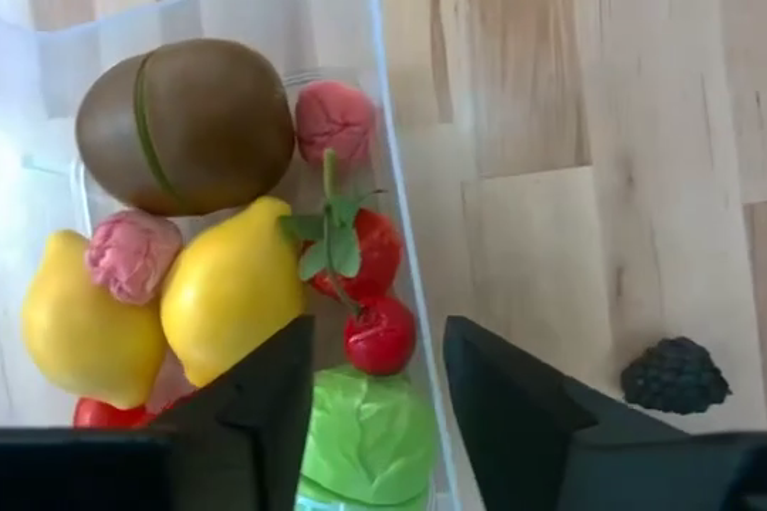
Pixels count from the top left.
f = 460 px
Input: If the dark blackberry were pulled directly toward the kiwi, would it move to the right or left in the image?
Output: Left
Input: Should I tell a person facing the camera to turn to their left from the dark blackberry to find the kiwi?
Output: No
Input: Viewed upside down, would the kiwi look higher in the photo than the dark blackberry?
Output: No
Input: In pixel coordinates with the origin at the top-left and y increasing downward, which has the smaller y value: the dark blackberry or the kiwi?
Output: The kiwi
